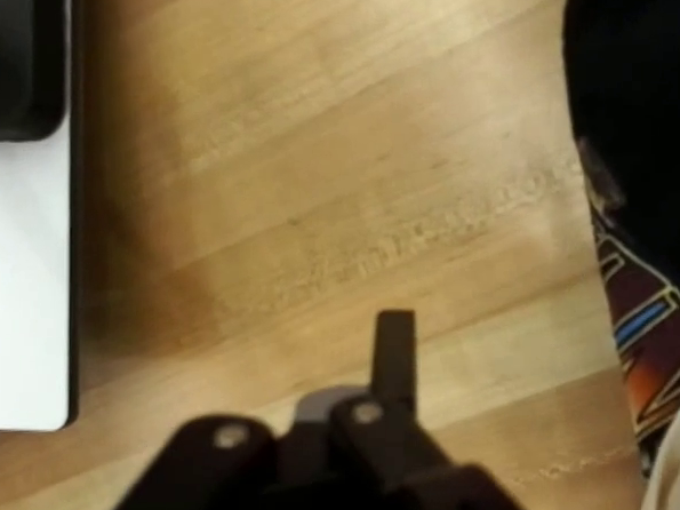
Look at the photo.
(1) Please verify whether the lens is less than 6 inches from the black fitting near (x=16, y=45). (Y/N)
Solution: N
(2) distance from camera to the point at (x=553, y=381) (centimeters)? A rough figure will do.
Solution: The range from the camera to the point at (x=553, y=381) is 25 centimeters.
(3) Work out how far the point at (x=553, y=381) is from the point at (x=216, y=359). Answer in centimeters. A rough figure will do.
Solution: Measured in 3D, the distance from the point at (x=553, y=381) to the point at (x=216, y=359) is 11 centimeters.
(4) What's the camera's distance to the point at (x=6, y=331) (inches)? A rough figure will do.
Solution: Measured from the camera, the point at (x=6, y=331) is 10 inches away.
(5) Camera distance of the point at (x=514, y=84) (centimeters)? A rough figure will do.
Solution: From the lens, the point at (x=514, y=84) is about 24 centimeters away.
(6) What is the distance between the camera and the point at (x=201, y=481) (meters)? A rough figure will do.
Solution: The z-distance from the camera to the point at (x=201, y=481) is 0.11 meters.
